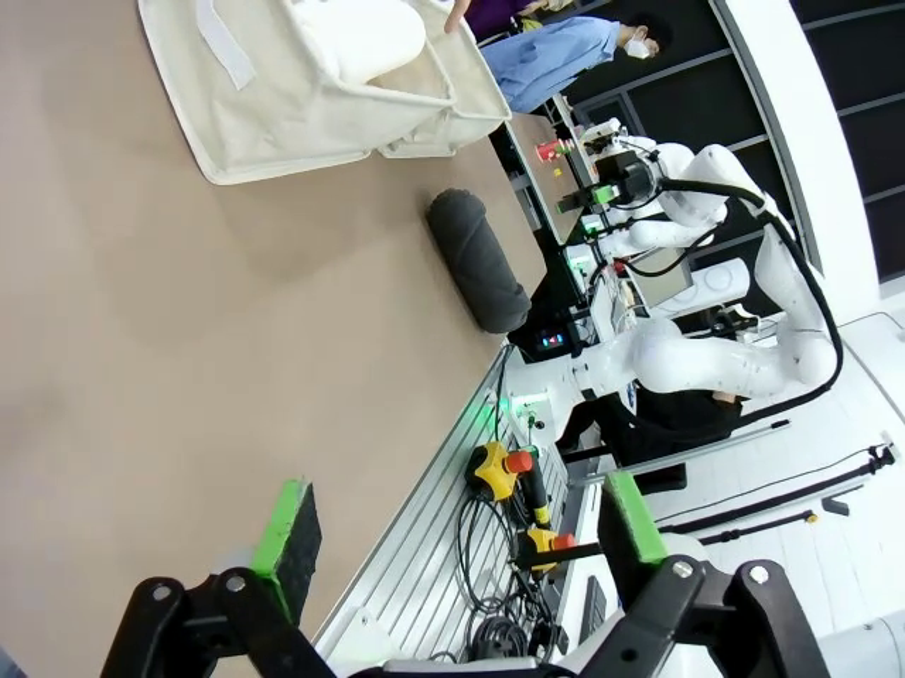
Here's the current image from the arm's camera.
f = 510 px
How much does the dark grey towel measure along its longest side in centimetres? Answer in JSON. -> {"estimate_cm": 21.0}
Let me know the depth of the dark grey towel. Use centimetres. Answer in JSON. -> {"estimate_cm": 67.1}
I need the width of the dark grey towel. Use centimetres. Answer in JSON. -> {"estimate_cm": 7.5}
